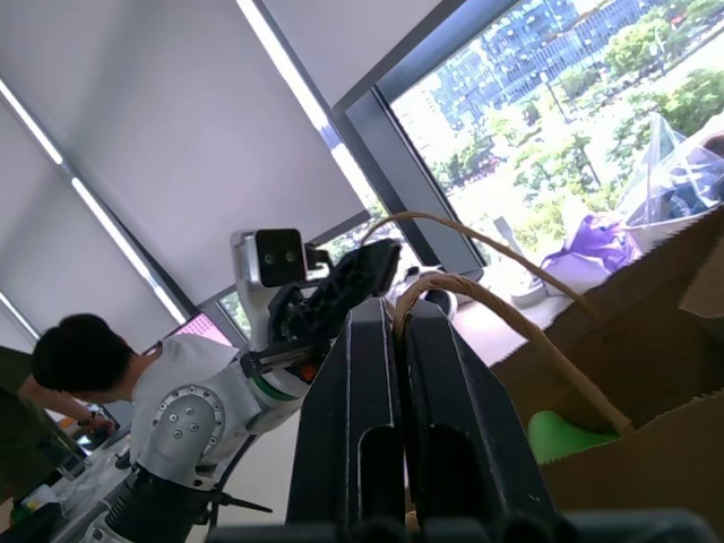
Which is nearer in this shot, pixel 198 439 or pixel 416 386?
pixel 416 386

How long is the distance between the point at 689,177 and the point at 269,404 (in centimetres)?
51.9

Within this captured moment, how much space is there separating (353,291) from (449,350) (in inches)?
6.75

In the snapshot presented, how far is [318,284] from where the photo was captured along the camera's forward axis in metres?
0.27

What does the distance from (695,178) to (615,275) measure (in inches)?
14.40

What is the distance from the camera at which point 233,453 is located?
12.22 inches

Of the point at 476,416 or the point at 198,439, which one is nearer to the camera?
the point at 476,416

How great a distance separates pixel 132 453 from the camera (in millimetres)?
296

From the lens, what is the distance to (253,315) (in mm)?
281

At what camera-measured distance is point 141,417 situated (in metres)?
0.30

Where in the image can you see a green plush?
(559, 434)

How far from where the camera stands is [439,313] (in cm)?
8.6

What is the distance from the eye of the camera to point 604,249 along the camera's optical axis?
592 millimetres

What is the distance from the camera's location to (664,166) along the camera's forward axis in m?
0.53

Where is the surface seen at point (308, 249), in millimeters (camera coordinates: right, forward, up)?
(-34, 315, 16)

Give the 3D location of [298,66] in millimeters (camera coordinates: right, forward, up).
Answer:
(-135, 1037, 480)

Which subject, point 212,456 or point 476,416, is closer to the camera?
point 476,416
